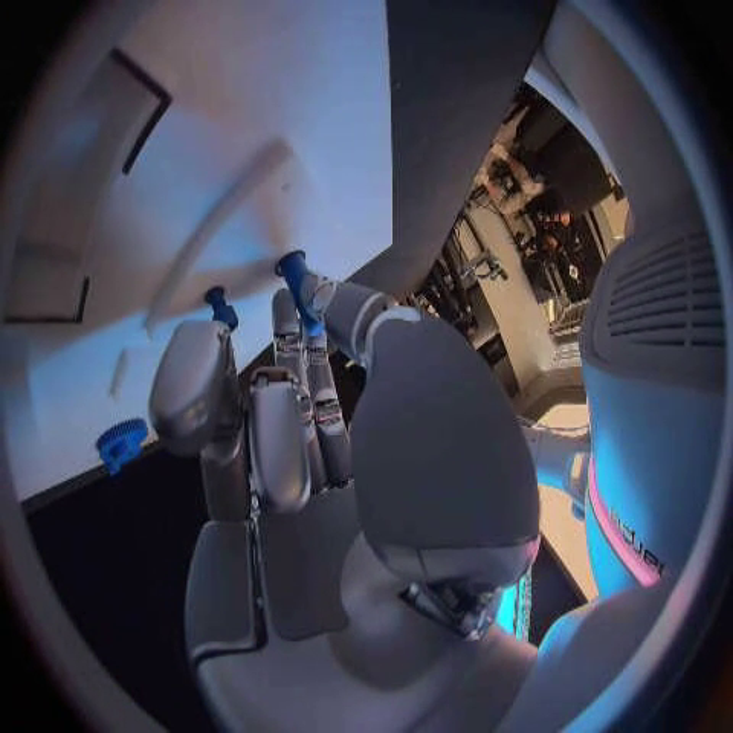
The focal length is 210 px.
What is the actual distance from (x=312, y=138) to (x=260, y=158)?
23mm

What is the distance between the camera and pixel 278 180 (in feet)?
0.242

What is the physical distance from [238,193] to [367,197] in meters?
0.087

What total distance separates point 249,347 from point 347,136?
180 millimetres

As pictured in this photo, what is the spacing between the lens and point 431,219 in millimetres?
215

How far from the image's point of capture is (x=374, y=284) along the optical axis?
0.306 m

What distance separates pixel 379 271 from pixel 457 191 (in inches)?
5.06

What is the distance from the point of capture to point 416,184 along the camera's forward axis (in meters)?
0.137

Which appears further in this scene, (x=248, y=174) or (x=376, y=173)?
(x=376, y=173)

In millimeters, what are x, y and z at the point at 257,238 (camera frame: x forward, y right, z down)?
(91, -53, -53)

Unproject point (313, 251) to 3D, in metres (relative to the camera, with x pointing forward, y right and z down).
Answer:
(0.138, -0.034, -0.066)

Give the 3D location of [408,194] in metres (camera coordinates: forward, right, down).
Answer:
(0.146, 0.040, -0.113)

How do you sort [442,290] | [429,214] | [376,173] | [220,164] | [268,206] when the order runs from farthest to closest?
[442,290]
[429,214]
[376,173]
[268,206]
[220,164]

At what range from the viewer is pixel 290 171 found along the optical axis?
74 mm

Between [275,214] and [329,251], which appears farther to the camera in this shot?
[329,251]

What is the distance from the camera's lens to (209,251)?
0.074m

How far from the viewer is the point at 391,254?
0.241 metres

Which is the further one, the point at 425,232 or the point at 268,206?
the point at 425,232

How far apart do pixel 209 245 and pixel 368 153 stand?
0.089 metres

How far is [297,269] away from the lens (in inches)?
4.42

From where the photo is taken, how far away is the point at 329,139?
0.071 meters

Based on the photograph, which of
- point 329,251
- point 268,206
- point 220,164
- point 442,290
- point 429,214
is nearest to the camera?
point 220,164

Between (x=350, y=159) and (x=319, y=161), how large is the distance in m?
0.018
